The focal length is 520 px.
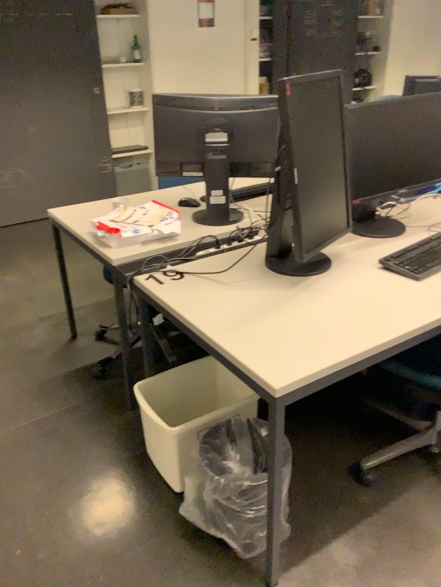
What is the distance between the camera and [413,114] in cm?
208

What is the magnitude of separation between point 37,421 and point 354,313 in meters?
1.46

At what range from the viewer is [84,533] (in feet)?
5.71

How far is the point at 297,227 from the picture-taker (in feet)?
5.45

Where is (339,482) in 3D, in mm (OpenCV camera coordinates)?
(437, 695, 1920)

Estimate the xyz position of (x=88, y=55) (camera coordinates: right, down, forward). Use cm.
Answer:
(-116, -210, 455)

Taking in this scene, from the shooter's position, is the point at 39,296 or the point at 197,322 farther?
the point at 39,296

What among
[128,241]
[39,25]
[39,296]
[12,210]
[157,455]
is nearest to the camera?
[157,455]

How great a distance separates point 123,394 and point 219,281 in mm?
905

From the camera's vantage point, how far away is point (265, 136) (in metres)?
2.30

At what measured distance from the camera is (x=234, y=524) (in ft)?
5.26

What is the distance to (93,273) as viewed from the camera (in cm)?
364

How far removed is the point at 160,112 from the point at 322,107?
2.66 feet

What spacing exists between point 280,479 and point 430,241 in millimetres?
1101

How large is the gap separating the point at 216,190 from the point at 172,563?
57.6 inches

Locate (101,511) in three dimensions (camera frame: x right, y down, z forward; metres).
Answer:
(-0.41, 0.76, 1.82)

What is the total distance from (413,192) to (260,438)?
162cm

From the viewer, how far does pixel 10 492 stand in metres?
1.91

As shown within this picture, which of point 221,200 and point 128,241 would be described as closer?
point 128,241

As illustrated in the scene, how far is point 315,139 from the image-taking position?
1.72 metres

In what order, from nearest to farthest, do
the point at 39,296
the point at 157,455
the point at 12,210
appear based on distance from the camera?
the point at 157,455 → the point at 39,296 → the point at 12,210

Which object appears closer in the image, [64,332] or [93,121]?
[64,332]

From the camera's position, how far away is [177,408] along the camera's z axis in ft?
6.65
